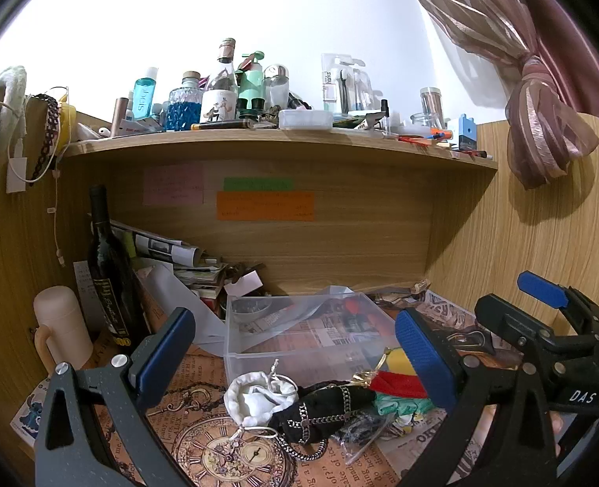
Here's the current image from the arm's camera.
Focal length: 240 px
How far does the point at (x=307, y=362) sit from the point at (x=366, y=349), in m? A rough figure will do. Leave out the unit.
0.08
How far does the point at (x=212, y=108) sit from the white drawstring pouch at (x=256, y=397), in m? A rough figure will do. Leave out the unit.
0.36
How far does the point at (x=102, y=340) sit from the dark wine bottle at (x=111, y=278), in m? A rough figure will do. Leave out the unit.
0.14
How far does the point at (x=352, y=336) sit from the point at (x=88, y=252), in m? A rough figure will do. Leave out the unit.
0.47
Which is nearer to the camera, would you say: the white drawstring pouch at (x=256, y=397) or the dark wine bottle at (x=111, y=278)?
white drawstring pouch
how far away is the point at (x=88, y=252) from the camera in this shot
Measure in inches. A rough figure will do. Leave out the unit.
10
